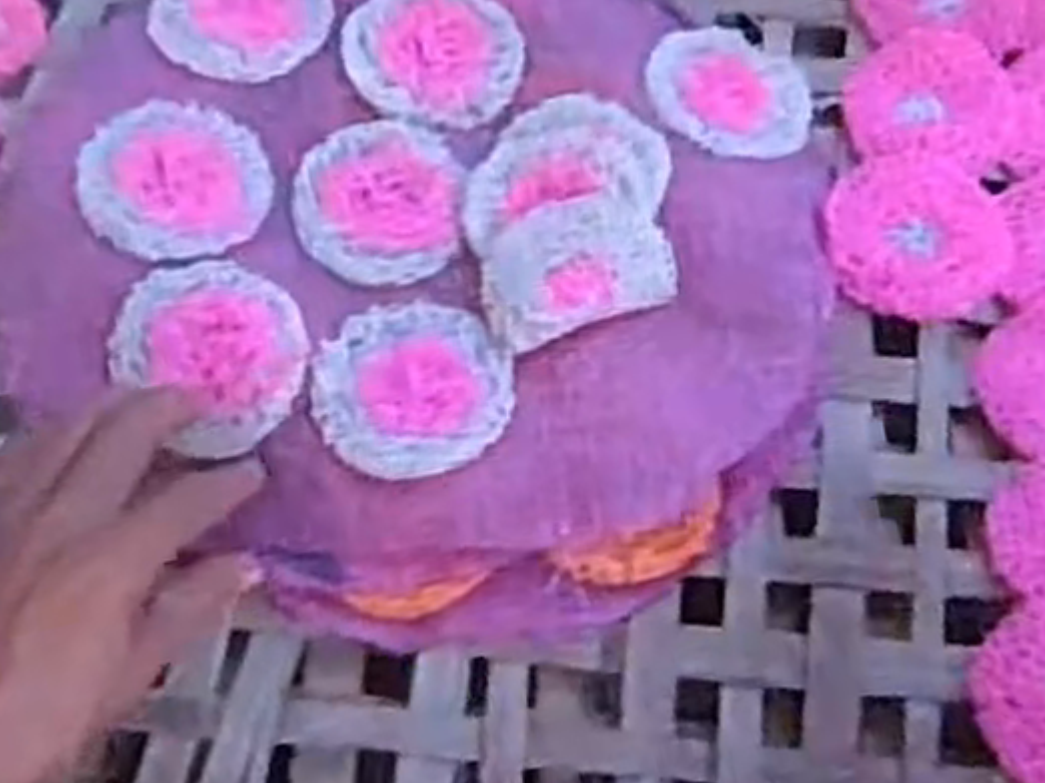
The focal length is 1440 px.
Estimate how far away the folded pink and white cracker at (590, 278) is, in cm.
59.1
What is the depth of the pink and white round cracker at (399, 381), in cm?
56.9
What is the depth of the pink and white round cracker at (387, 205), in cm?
61.5
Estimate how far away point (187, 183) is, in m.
0.603
